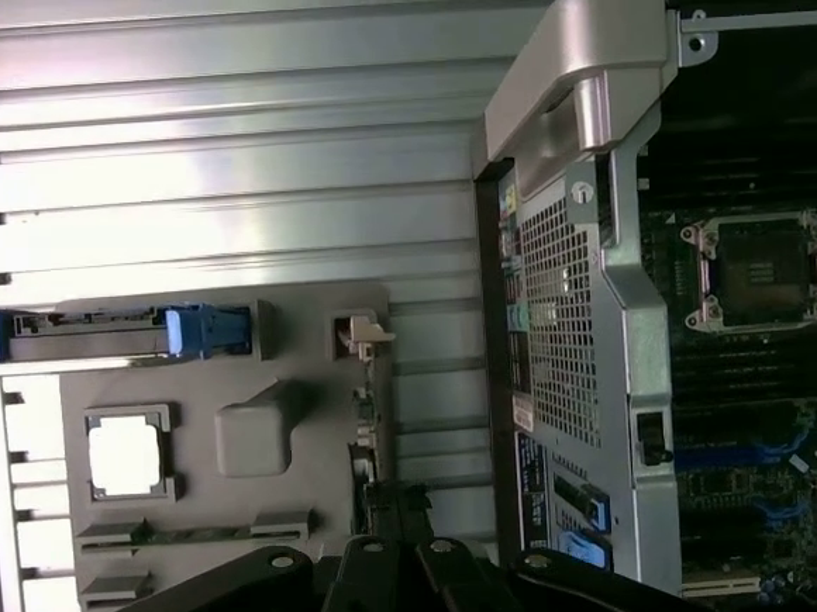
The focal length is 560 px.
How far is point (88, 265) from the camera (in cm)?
36.9
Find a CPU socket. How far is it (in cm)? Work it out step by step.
Location: (755, 259)
Edges: (748, 215), (753, 331)
Size in the image = sqrt((753 - 748)^2 + (331 - 215)^2) = 116 px
Real size ≈ 7.4 cm
Depth = focal length * real size / size in the image = 560 * 7.4 / 116 = 35.7 cm
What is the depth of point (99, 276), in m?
0.369
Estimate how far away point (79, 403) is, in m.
0.361
